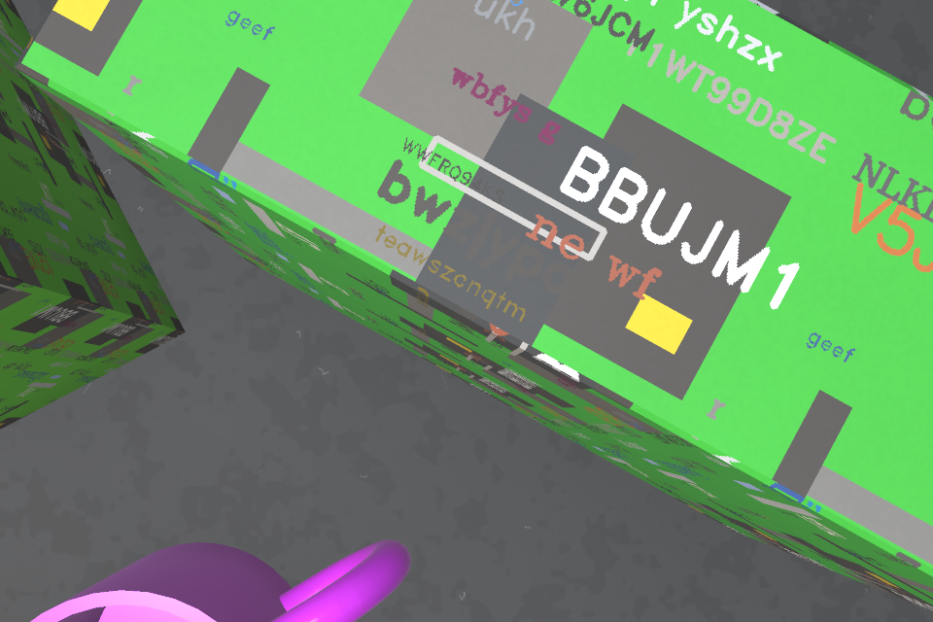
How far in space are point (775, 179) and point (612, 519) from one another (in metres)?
0.243

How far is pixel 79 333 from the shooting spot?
0.317 m

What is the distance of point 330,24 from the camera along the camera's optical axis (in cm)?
17.6

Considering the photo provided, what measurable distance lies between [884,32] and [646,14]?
26.6 cm

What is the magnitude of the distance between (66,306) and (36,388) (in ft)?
0.298

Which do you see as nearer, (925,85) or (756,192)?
(756,192)

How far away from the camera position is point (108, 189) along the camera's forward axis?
40.4cm

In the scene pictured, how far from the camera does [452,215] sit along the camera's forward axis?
6.88 inches

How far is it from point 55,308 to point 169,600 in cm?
6.8

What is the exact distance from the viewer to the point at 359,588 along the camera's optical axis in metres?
0.319

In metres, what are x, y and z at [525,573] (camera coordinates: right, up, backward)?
(0.017, -0.075, -0.406)

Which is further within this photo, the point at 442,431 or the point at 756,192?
the point at 442,431

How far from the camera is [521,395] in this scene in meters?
0.298

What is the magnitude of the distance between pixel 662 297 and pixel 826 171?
2.6 centimetres

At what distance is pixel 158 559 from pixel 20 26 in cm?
15.5

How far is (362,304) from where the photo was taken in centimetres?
28.7

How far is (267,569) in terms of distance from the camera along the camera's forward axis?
39.7 cm

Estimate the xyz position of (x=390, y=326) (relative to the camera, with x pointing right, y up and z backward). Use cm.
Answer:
(-1.7, -0.3, -31.6)

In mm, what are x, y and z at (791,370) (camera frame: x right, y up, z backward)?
(40, -7, -175)

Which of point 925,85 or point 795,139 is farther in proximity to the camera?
point 925,85

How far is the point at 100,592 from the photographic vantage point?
0.299m
